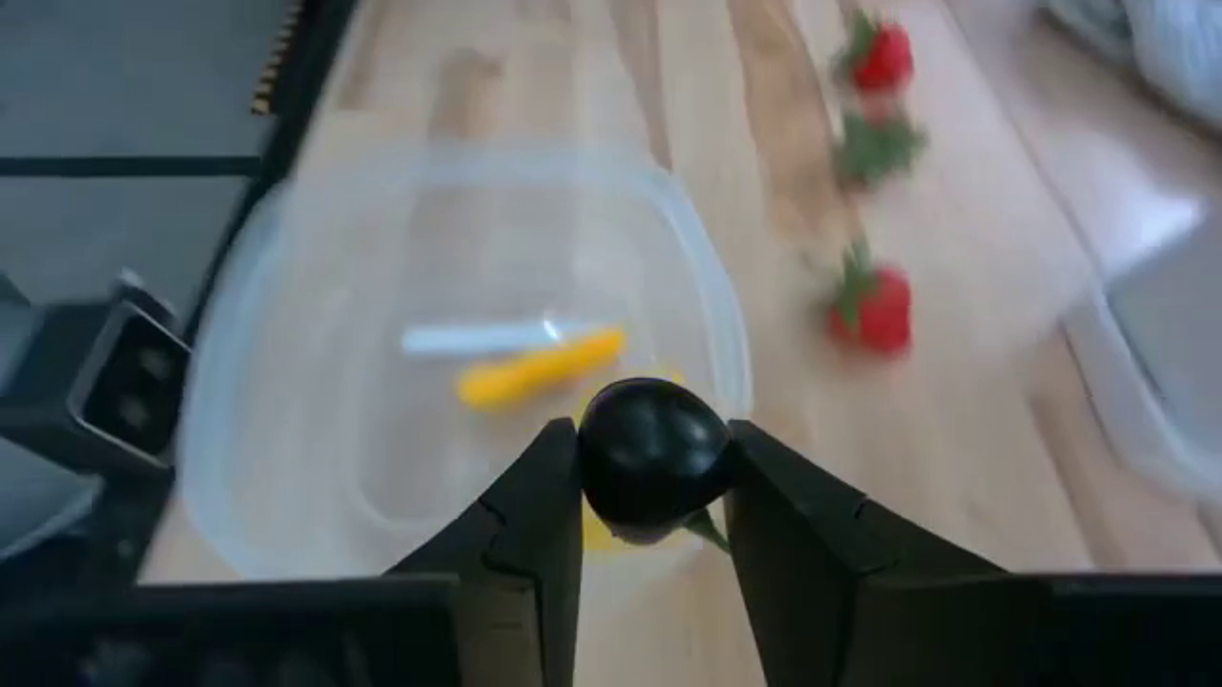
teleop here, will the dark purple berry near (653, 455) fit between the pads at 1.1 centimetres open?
Nope.
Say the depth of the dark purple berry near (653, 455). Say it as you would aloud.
Nine centimetres.
